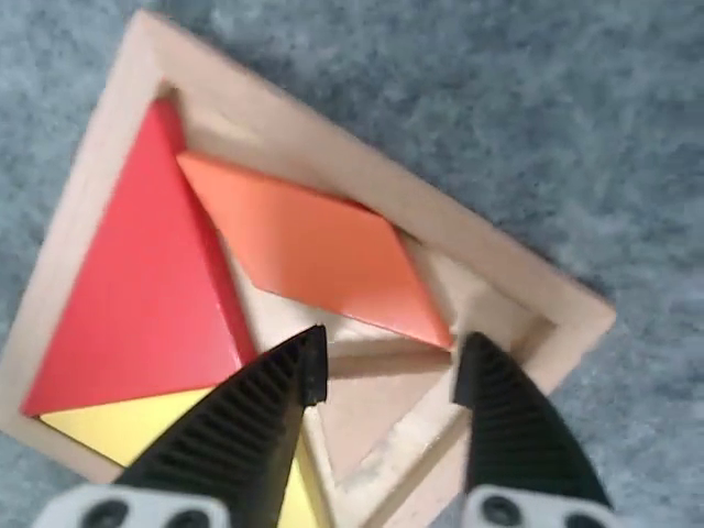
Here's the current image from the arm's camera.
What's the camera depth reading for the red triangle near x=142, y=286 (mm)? In this image, the depth of the red triangle near x=142, y=286 is roughly 124 millimetres.
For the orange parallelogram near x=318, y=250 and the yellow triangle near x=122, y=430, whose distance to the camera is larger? Depth comparison of the orange parallelogram near x=318, y=250 and the yellow triangle near x=122, y=430: the farther is the yellow triangle.
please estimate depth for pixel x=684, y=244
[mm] From the lens, pixel x=684, y=244 is about 108 millimetres away.
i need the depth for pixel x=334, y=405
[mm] Along the camera's viewing axis, pixel x=334, y=405 is 130 millimetres out.
